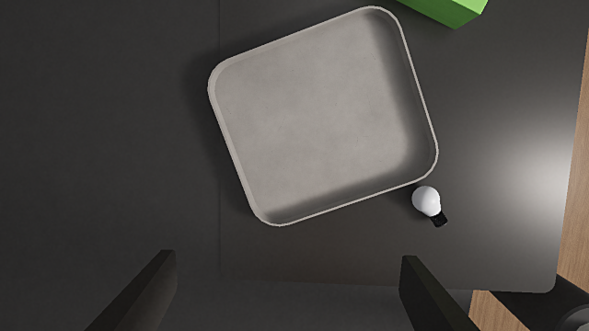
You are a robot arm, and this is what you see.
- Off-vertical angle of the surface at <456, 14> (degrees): 0°
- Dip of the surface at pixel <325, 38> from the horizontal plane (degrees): 0°
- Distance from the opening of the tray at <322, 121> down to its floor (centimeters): 2.2 centimetres
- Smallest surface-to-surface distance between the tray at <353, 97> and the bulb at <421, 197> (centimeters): 1.1 centimetres
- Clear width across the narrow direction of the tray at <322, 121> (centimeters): 20.1 centimetres
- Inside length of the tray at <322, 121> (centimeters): 22.5 centimetres
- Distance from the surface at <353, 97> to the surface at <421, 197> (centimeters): 14.1 centimetres
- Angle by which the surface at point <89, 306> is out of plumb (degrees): 90°
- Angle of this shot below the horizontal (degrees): 82°
